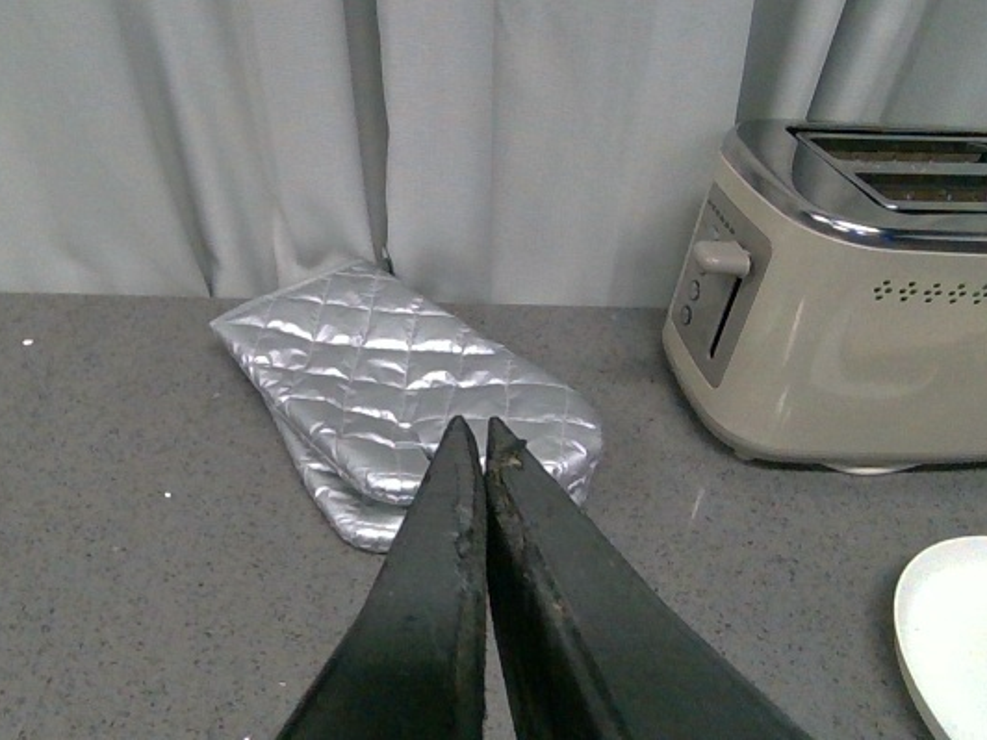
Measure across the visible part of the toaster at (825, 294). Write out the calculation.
Actual span ≈ 23.0 cm
Opposite edges: (825, 125), (825, 464)
Span in the image = 464 − 125 = 339 px
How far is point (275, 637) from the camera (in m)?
0.38
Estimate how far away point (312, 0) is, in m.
0.50
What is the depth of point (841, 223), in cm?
39.5
